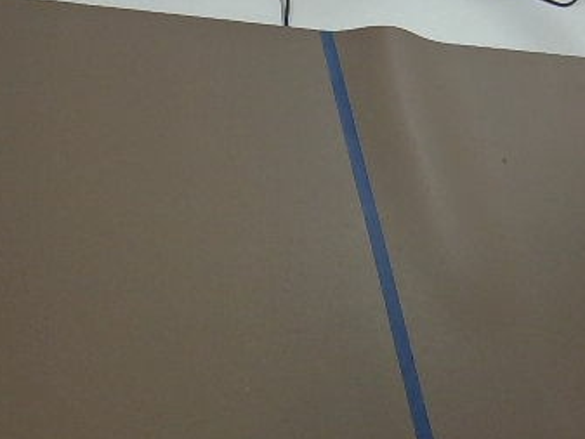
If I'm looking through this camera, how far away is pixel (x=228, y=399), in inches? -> 17 in, roughly.
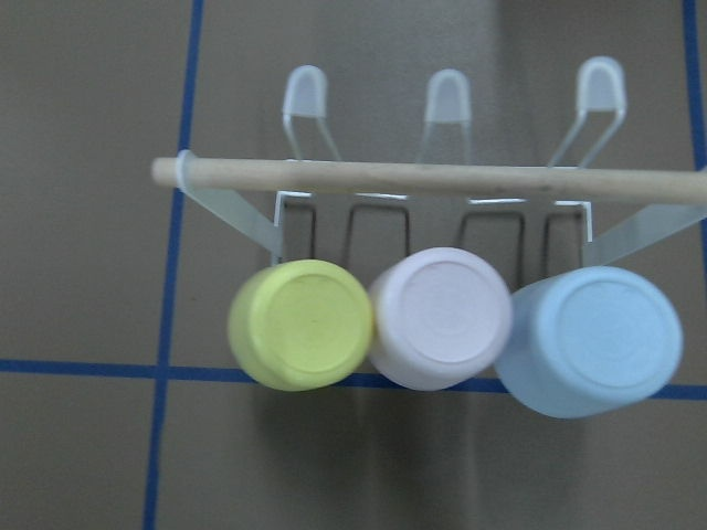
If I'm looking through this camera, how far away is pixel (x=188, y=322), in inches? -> 16 in, roughly.
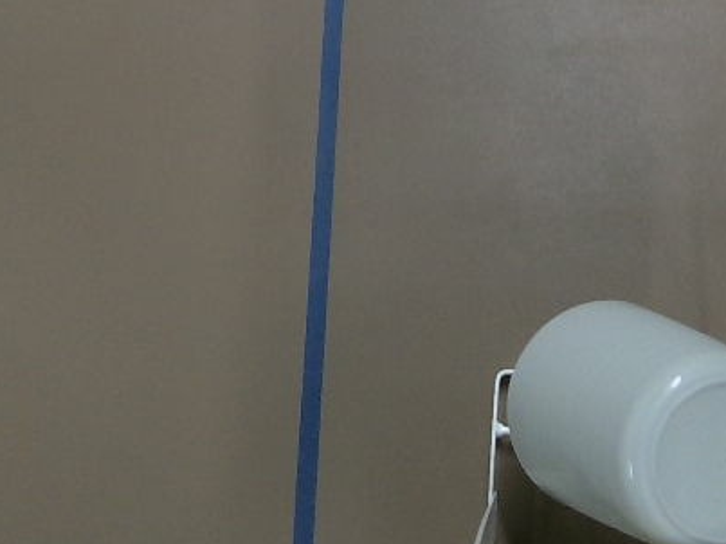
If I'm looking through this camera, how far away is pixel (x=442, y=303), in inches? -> 16 in, roughly.
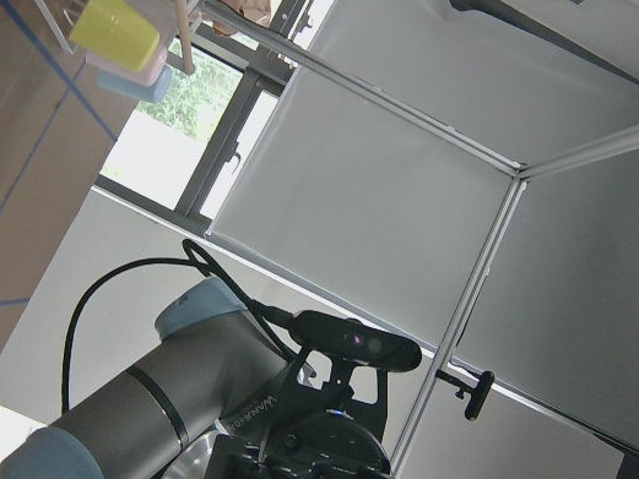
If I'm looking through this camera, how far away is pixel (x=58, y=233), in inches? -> 48 in, roughly.
